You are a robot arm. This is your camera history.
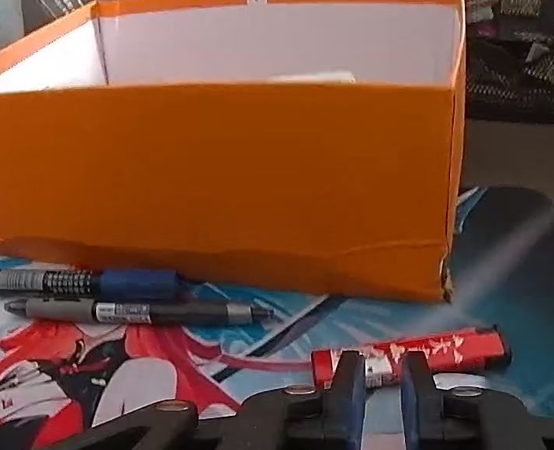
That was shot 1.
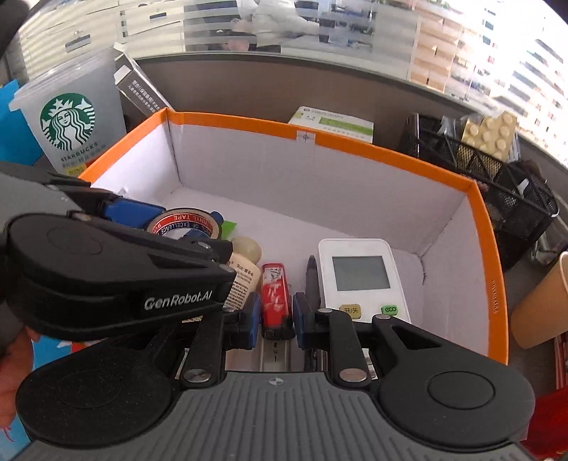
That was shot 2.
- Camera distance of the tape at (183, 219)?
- From where the picture was taken, the tape at (183, 219) is about 0.191 m away.
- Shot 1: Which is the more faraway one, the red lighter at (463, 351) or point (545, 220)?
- Seen from the camera, of the red lighter at (463, 351) and point (545, 220) the further one is point (545, 220).
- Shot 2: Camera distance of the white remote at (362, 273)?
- The white remote at (362, 273) is at a depth of 0.165 m.
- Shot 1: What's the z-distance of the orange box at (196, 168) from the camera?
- The photo places the orange box at (196, 168) at a depth of 0.246 m.
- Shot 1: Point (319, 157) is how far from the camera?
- From the lens, point (319, 157) is about 0.227 m away.
